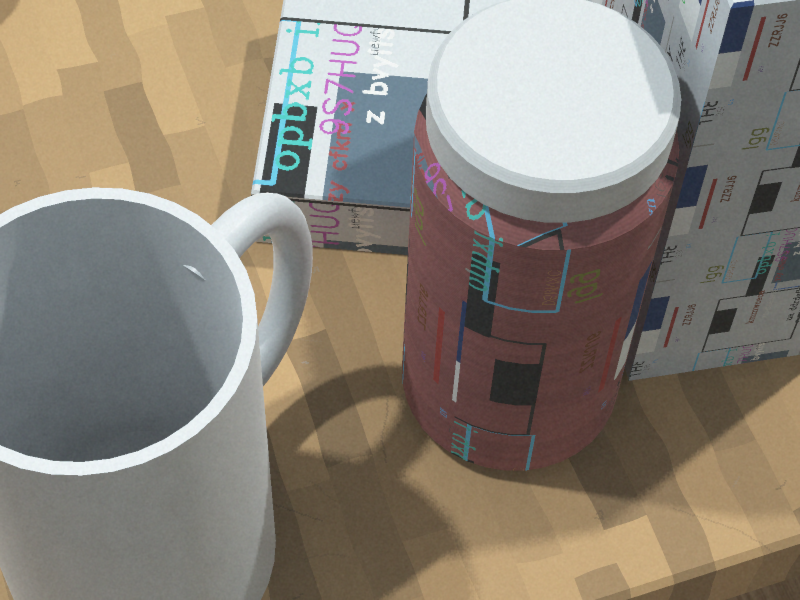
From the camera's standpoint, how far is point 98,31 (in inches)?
22.15

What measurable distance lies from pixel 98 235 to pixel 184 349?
4.9 centimetres

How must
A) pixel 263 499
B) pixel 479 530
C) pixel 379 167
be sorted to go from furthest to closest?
pixel 379 167
pixel 479 530
pixel 263 499

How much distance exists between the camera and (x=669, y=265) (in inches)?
17.62

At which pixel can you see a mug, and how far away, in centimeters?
(131, 374), 45.5 centimeters

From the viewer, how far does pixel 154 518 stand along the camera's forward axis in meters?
0.375

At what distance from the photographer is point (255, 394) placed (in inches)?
15.06

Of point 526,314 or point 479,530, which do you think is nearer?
point 526,314

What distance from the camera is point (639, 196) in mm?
388

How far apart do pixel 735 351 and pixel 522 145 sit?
0.479ft

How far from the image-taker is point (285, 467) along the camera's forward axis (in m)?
0.480

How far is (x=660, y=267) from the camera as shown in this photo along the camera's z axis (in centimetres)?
44.8

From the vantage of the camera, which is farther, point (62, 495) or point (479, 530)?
point (479, 530)

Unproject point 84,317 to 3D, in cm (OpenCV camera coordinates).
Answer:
(-7.7, 0.4, 42.8)

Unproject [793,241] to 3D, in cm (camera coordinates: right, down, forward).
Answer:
(10.1, -1.5, 44.9)

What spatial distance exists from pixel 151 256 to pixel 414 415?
10.7 cm

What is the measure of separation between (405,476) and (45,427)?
9.8 cm

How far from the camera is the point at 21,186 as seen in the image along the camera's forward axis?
529mm
